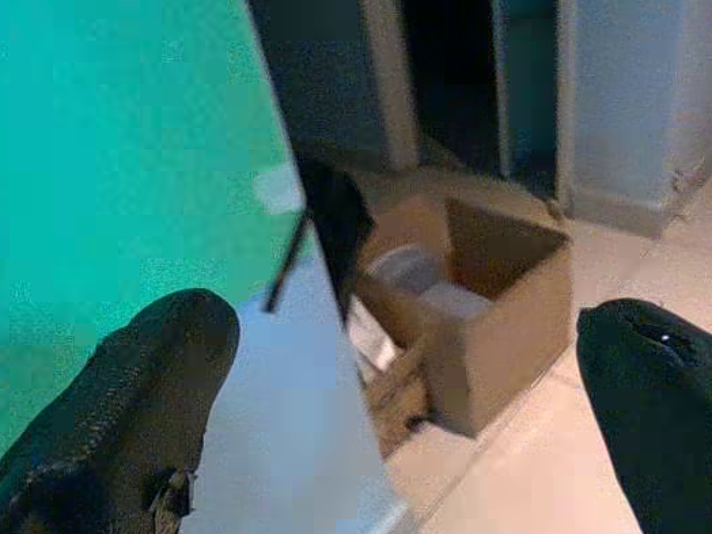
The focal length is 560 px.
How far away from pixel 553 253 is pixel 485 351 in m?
0.200

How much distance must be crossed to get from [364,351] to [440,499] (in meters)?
0.274

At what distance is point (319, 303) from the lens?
0.571 meters

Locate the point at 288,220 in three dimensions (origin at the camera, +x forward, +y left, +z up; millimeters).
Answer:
(503, 61, 42)

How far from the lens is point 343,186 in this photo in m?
0.705

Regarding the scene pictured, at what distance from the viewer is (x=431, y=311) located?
87.1 centimetres

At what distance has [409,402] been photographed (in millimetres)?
963

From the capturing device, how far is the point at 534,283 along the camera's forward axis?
2.946ft

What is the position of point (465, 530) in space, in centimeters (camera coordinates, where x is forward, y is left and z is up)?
(85.0, -17.0, -41.1)

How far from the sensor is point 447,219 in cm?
115.1

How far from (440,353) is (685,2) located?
2.532 feet

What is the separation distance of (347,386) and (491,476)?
40.6cm

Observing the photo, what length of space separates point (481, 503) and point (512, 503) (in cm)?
4.9

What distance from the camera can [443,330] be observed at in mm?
870

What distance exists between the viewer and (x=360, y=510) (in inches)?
29.68

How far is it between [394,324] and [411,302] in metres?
0.077

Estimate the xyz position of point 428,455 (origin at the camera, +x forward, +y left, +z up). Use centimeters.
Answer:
(96.2, -12.7, -33.1)

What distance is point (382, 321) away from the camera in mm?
980
